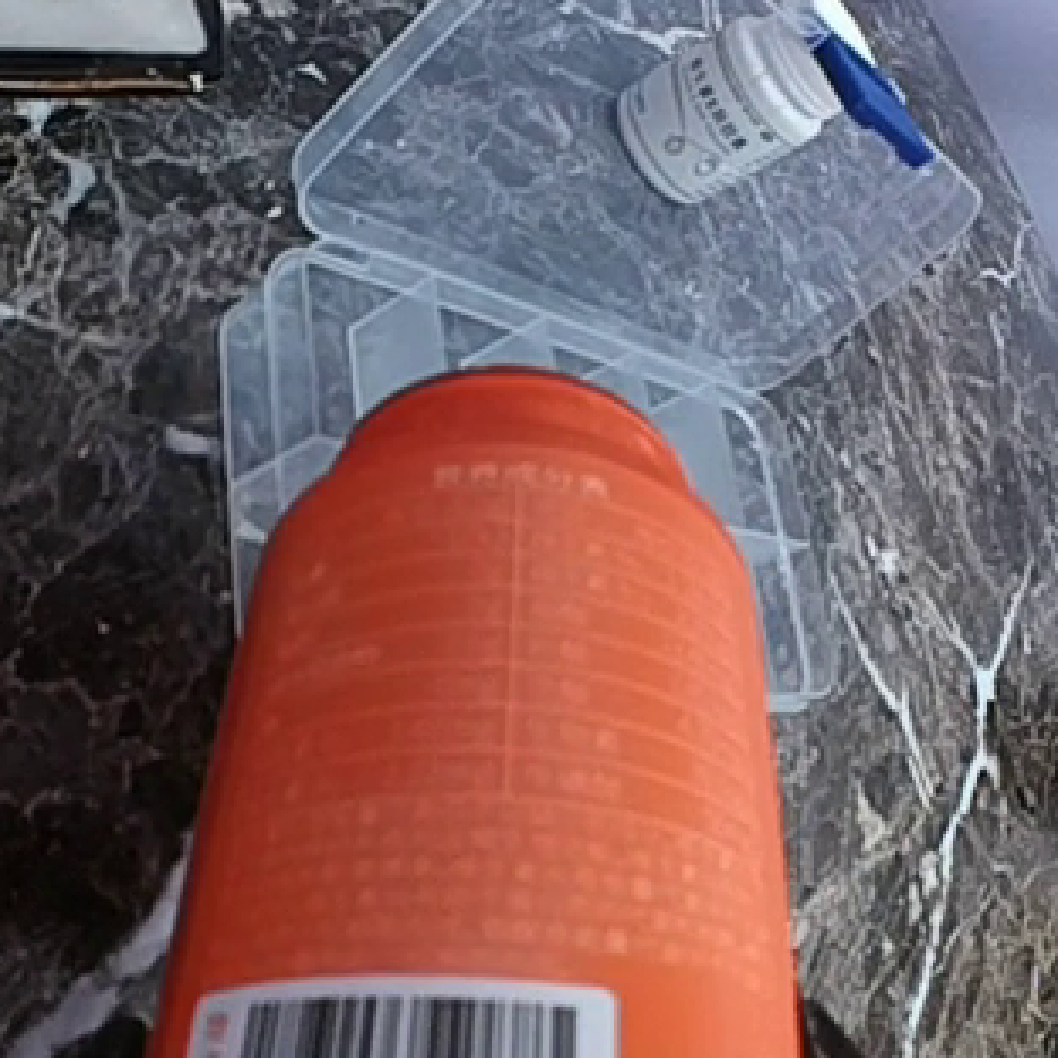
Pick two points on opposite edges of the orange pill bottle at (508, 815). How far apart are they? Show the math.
Physical span ≈ 4.5 cm
Edge pixels: (201, 815), (778, 815)
Apparent span = 778 - 201 = 577 px
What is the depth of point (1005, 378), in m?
0.461
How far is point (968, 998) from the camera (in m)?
0.260
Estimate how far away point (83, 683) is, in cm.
13.1
